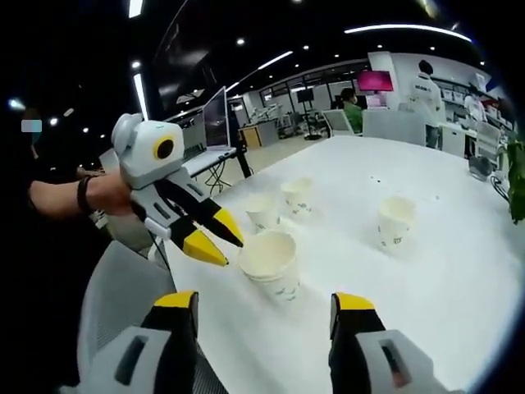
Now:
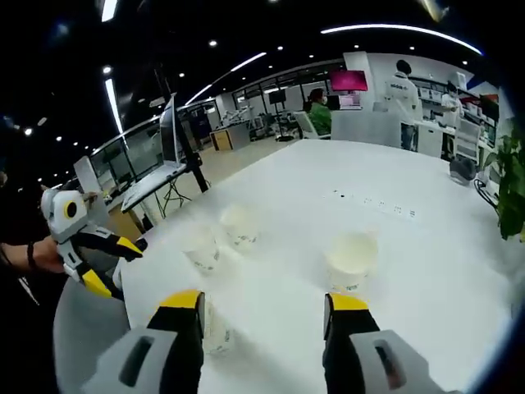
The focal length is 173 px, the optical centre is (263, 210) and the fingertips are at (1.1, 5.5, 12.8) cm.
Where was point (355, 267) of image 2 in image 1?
[401, 217]
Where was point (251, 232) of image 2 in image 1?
[308, 202]
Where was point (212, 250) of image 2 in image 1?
[275, 213]
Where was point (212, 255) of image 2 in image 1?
[274, 217]
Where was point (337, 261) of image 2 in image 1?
[386, 210]
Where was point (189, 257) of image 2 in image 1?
[251, 218]
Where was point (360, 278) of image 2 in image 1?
[404, 231]
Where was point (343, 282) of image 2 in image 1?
[391, 233]
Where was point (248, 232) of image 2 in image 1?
[306, 201]
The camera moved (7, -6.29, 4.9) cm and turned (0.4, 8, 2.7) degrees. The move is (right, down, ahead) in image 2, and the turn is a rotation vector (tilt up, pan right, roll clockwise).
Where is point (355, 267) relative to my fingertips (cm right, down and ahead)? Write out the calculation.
Same point in image 1: (401, 217)
Lens distortion: too large to triangulate
Depth ≈ 17.8 cm
Right of the camera ≈ 11.1 cm
Down from the camera ≈ 6.8 cm
From the fingertips = (right, down, depth) − fingertips = (11.1, 6.8, 17.8) − (1.1, 5.5, 12.8) = (10.0, 1.3, 5.0) cm
Between the fingers? no
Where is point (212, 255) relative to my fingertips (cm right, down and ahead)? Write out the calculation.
Same point in image 1: (274, 217)
Lens distortion: too large to triangulate
Depth ≈ 29.7 cm
Right of the camera ≈ -9.3 cm
Down from the camera ≈ 8.3 cm
From the fingertips = (right, down, depth) − fingertips = (-9.3, 8.3, 29.7) − (1.1, 5.5, 12.8) = (-10.4, 2.8, 16.9) cm
Between the fingers? no
